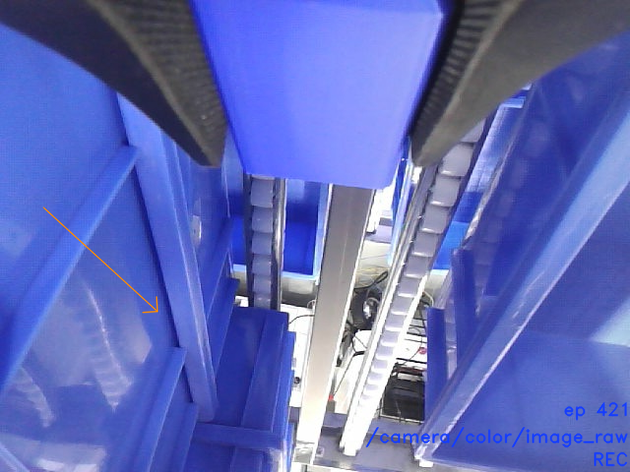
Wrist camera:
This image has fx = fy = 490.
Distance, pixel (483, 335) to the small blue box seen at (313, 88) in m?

0.286

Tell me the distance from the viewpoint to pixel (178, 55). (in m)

0.076

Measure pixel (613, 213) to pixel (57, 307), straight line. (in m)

0.440

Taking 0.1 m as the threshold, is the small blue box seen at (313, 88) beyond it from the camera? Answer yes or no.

no

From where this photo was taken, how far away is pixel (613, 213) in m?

0.435

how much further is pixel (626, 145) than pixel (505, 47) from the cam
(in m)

0.141

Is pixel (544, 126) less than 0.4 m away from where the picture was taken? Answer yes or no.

yes

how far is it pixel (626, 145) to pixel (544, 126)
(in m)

0.104

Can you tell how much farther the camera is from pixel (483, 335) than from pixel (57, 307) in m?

0.115

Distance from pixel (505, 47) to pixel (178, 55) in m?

0.048

